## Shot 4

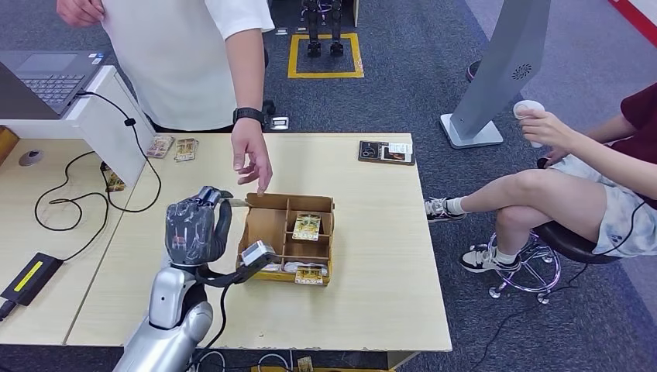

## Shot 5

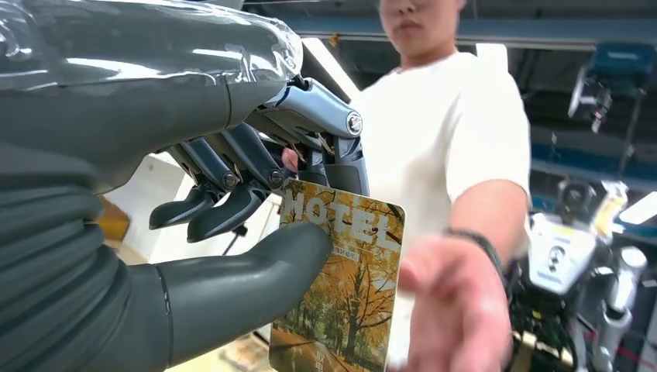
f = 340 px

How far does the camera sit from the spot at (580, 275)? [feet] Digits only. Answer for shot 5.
5.2
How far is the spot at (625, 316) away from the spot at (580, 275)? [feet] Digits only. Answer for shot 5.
0.8
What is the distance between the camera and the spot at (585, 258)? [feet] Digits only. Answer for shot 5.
5.2
